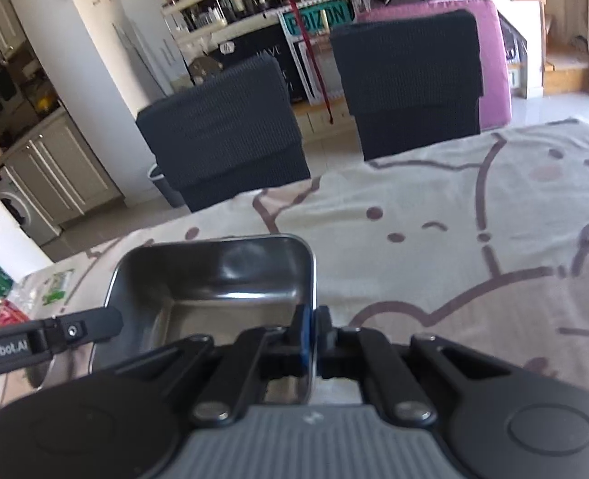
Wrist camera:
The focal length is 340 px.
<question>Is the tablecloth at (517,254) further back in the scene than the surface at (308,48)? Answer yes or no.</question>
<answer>no</answer>
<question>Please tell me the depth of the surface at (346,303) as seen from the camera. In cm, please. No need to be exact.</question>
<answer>32 cm</answer>
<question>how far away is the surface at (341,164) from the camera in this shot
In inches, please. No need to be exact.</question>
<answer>70 in</answer>
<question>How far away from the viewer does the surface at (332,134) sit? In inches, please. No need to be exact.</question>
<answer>78 in</answer>
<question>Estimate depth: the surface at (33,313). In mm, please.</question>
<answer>497 mm</answer>
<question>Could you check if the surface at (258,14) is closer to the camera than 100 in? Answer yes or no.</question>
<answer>yes</answer>
